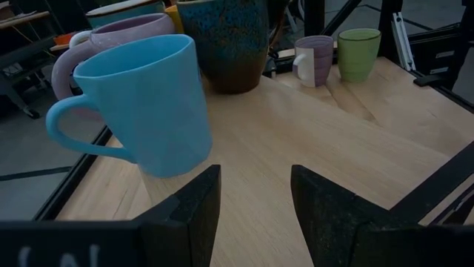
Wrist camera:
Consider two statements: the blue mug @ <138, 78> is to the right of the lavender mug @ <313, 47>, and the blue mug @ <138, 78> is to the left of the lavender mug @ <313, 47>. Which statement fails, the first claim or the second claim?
The first claim.
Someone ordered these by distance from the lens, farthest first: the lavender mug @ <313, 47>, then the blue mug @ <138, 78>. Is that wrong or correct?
Correct.
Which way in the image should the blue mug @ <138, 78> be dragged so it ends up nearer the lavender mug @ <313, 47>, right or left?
Right.
